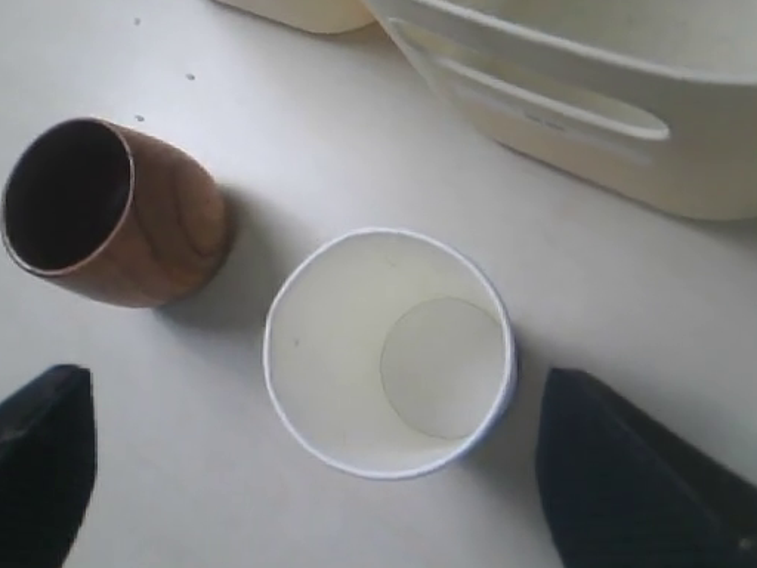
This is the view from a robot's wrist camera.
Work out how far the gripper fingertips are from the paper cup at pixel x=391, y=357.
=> Close to 7.1 inches.
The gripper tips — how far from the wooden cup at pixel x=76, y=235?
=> Roughly 9.4 inches.
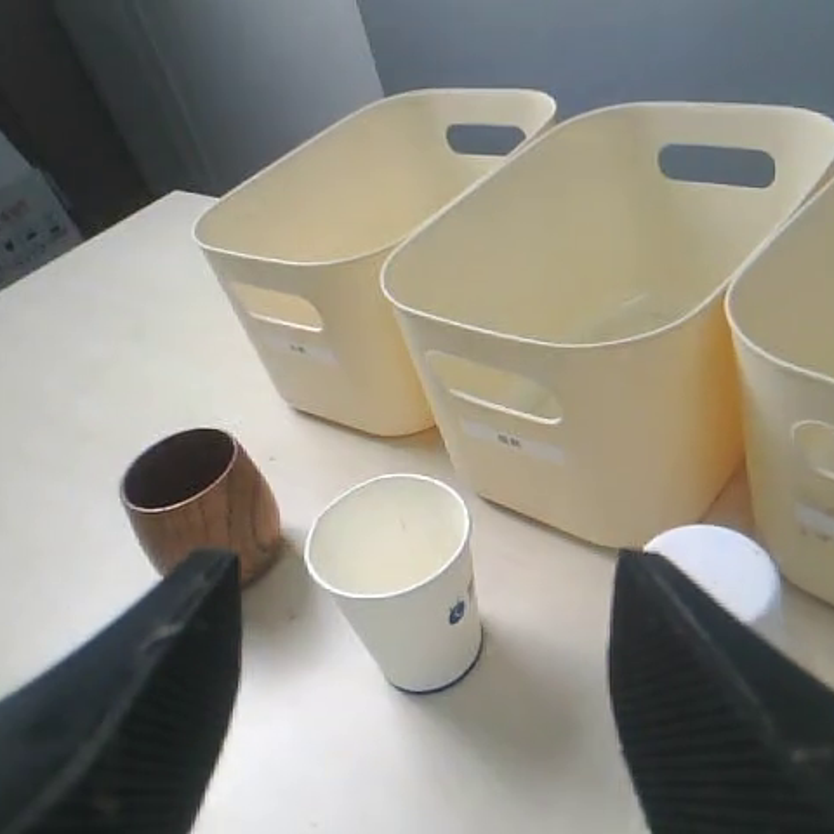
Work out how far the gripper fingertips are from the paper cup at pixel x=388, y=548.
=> Close to 12.2 inches.
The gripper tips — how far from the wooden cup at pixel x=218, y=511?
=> Roughly 13.7 inches.
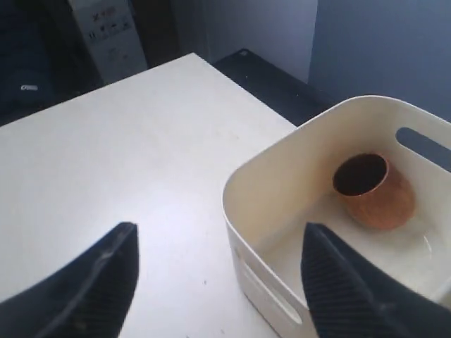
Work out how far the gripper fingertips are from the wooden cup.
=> Close to 12.7 inches.
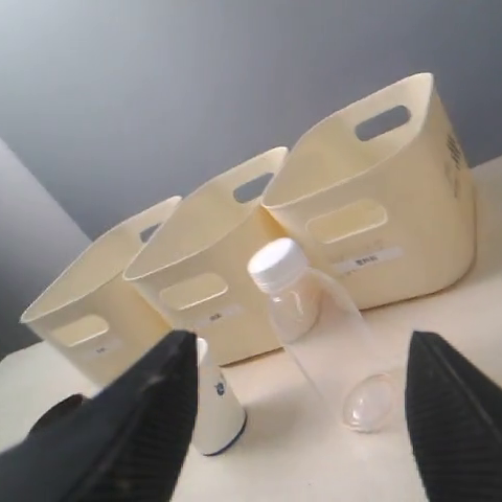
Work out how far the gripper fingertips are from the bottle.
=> Close to 9.5 inches.
